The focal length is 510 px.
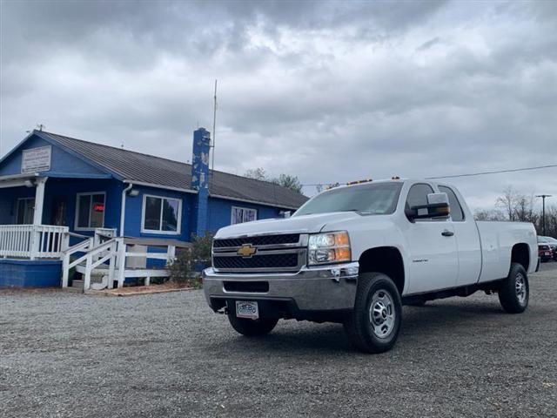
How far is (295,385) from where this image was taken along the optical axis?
14.1 feet

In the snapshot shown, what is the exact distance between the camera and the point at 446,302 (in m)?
10.2

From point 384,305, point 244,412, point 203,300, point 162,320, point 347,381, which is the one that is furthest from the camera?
point 203,300

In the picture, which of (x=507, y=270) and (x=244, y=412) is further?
(x=507, y=270)

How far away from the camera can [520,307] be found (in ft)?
27.4

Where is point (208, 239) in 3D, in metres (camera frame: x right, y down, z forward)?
(-2.02, 0.89, 14.72)

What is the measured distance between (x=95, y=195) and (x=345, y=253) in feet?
45.9

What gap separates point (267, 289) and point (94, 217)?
43.9ft

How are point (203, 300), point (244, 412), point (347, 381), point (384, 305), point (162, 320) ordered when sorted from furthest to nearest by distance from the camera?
point (203, 300) > point (162, 320) > point (384, 305) > point (347, 381) > point (244, 412)

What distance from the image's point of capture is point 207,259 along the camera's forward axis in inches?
569

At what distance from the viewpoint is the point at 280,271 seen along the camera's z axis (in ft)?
17.1

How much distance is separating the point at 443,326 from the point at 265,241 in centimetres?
333

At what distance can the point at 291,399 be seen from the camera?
394 centimetres

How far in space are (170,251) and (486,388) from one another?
444 inches

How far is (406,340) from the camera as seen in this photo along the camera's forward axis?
6.14 meters

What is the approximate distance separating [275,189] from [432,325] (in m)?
20.7

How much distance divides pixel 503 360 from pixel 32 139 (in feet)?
62.8

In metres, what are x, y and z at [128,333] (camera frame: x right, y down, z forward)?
(-2.03, 1.69, 6.92)

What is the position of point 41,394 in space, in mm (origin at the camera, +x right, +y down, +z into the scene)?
(-1936, 1517, 4176)

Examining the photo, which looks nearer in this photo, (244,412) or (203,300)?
(244,412)

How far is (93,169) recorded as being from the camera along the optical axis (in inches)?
669

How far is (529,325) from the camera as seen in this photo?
23.4ft

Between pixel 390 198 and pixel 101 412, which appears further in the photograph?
pixel 390 198
